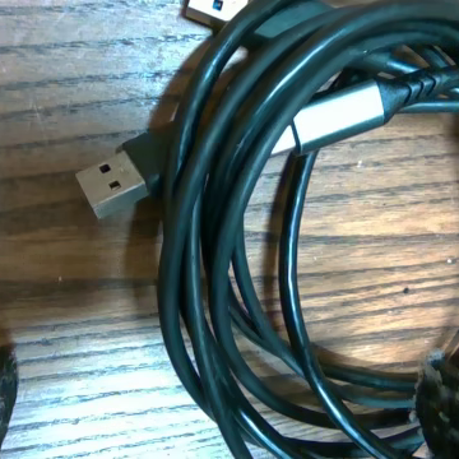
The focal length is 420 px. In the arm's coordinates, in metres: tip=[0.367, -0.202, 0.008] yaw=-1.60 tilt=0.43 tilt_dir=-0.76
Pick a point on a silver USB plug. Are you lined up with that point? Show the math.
Silver USB plug: pixel (111, 180)
Where the gripper would land: (215, 373)
Error right in the image ≈ -0.022 m
Error up in the image ≈ 0.044 m
Image right, in the arm's axes = (cos(yaw), sin(yaw)) = (cos(-1.60), sin(-1.60)) = (-0.029, -1.000)
Image up, in the arm's axes = (-sin(yaw), cos(yaw)) = (1.000, -0.029)
Move = error right × image right + error up × image up = -0.022 × (-0.029, -1.000) + 0.044 × (1.000, -0.029) = (0.045, 0.021) m
Target = tip + move = (0.367, -0.202) + (0.045, 0.021) = (0.412, -0.181) m
Distance to move = √(0.045² + 0.021²) = 0.050 m
Lined up (within 0.02 m)? 0.050 ≥ 0.02, so no
